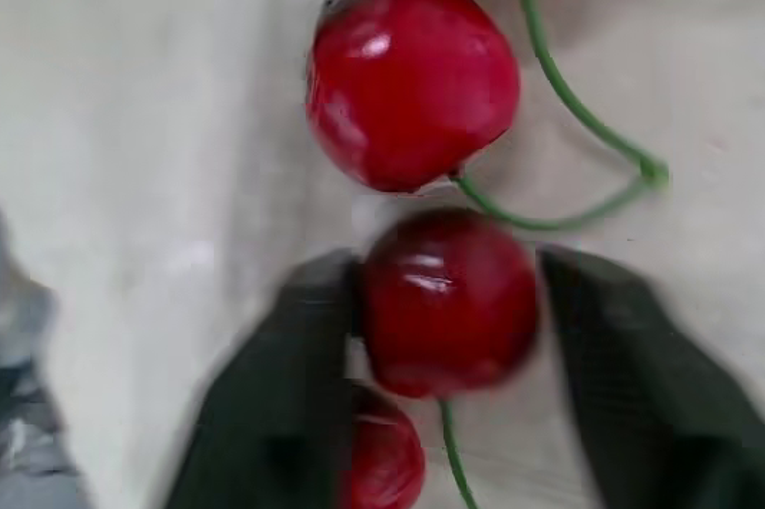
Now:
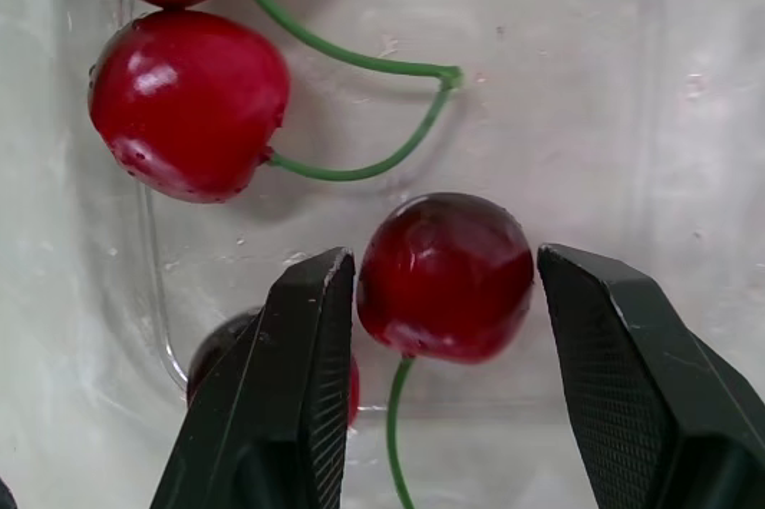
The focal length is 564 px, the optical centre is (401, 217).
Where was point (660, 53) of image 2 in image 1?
out of view
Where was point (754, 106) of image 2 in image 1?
out of view
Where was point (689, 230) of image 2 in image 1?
out of view
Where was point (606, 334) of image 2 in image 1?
on the gripper
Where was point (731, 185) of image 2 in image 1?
out of view
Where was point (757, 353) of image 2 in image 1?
out of view
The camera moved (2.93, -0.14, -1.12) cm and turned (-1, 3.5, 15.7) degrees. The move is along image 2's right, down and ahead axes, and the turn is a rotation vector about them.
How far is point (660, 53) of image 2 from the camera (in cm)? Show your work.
Same point in image 1: out of view, so can't triangulate
Depth by eye ≈ 10.8 cm
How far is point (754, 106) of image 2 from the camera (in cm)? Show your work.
Same point in image 1: out of view, so can't triangulate
Depth by eye ≈ 10.9 cm
